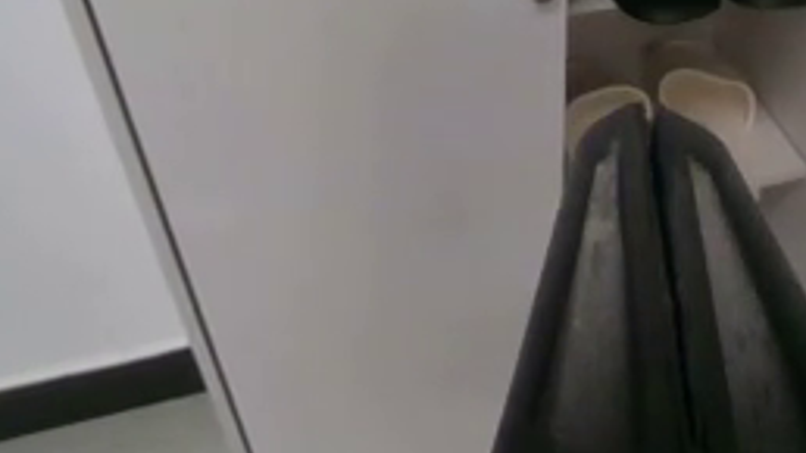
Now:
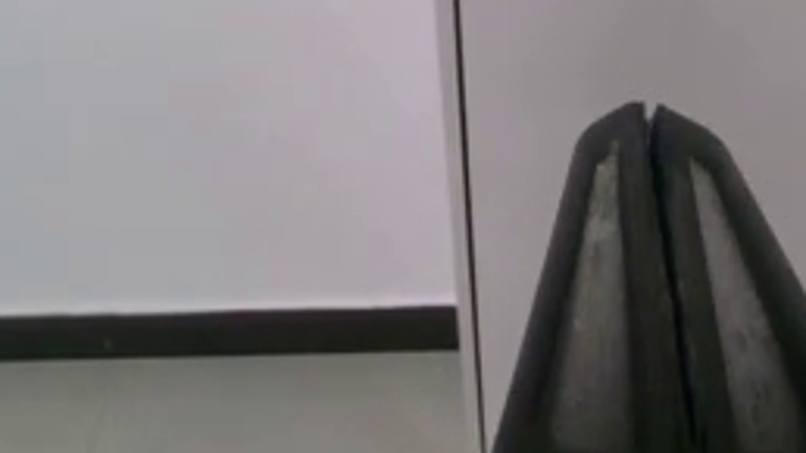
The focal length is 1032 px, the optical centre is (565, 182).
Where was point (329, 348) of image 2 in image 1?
[102, 413]
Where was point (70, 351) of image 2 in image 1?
out of view
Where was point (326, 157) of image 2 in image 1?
[49, 216]
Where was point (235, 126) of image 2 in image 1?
out of view
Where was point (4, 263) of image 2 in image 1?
out of view
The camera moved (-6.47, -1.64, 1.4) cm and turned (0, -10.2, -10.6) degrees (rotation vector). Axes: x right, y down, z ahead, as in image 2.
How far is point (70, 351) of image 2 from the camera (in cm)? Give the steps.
In image 1: out of view, so can't triangulate
Depth ≈ 112.4 cm
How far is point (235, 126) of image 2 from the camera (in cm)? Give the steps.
In image 1: out of view, so can't triangulate
Depth ≈ 93.2 cm
